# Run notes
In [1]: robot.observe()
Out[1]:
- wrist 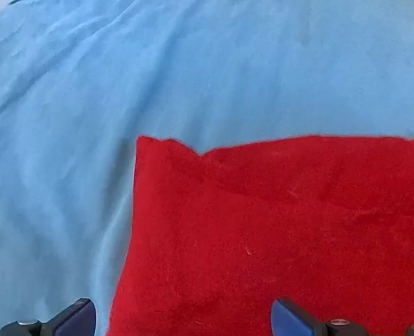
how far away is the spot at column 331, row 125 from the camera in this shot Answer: about 32 cm
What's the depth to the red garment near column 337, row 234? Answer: about 20 cm
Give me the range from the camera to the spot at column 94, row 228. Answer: about 22 cm
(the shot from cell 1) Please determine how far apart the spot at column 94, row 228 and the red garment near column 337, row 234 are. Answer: about 15 cm
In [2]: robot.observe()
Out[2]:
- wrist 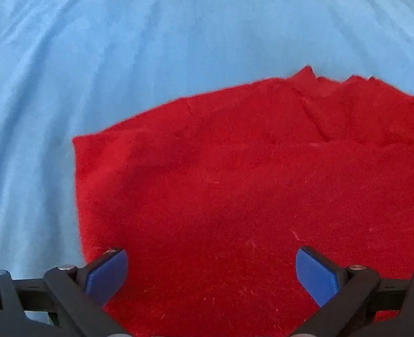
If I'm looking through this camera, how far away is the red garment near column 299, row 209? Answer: about 19 cm
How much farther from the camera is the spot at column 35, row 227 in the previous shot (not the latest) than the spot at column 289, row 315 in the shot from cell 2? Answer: 7 cm
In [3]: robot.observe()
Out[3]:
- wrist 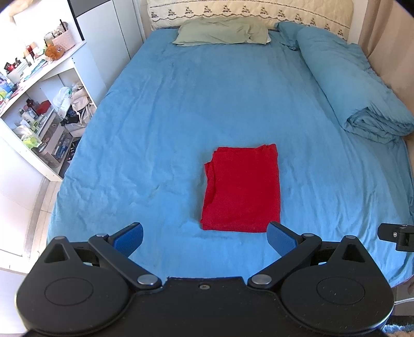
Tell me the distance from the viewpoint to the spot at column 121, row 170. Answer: about 62 cm
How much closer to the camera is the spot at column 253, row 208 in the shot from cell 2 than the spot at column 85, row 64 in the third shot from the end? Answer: 17 cm
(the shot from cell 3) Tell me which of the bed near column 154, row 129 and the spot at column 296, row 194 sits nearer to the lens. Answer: the spot at column 296, row 194
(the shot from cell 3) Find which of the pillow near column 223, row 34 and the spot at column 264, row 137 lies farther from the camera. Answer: the pillow near column 223, row 34
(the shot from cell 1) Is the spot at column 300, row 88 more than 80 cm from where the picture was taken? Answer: no
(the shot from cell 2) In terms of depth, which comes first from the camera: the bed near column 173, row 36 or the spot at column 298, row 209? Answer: the spot at column 298, row 209
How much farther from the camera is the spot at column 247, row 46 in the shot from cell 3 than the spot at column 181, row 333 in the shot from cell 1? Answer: 88 cm
